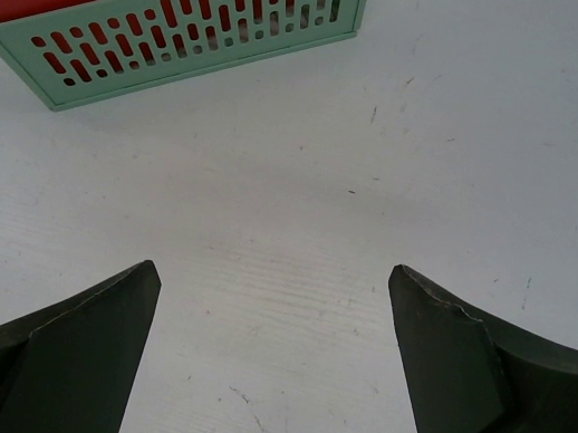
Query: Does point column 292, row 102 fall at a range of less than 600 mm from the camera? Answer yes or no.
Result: yes
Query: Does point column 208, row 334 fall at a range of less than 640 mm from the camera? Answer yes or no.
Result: yes
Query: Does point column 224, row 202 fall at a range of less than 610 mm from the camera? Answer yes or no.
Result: yes
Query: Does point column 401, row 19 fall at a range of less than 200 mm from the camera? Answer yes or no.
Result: no
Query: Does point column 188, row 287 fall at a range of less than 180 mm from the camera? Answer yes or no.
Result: no
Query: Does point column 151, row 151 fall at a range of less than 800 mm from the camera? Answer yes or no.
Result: yes
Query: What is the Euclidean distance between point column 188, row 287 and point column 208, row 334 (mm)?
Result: 35 mm
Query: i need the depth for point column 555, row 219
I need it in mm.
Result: 323 mm
